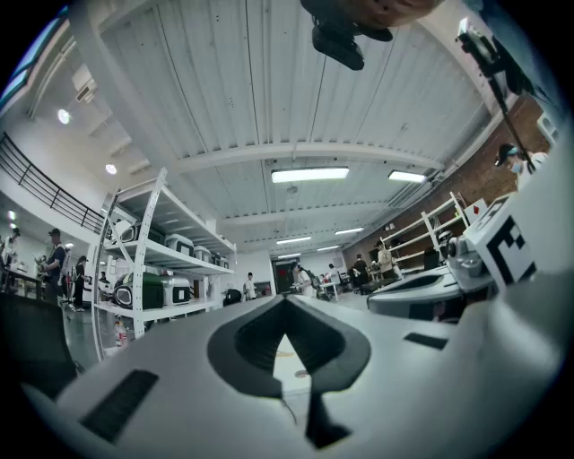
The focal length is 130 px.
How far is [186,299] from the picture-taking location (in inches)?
39.53

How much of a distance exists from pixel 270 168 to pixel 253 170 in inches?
11.04

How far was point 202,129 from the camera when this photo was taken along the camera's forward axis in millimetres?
1238

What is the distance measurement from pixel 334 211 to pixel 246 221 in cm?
236.6

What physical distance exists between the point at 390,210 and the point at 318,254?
328.9cm

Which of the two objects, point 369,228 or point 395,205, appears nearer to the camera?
point 395,205

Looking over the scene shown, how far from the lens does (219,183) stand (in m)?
2.15

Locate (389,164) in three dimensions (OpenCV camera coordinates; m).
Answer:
(2.136, -1.356, 2.208)

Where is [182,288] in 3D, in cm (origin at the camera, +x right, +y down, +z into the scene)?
(-93.2, 52.5, 99.3)

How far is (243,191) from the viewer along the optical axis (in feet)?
8.09

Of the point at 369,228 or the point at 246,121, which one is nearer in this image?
the point at 246,121

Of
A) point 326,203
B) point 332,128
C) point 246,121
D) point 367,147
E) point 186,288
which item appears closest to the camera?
point 186,288

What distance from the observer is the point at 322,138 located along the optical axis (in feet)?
5.42

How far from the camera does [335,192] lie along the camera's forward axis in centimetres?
297.8

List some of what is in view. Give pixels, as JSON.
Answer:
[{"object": "shelving rack", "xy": [153, 270]}]

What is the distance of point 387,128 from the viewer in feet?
4.83

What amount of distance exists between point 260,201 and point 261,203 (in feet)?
0.23

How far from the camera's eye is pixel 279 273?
5.54 m
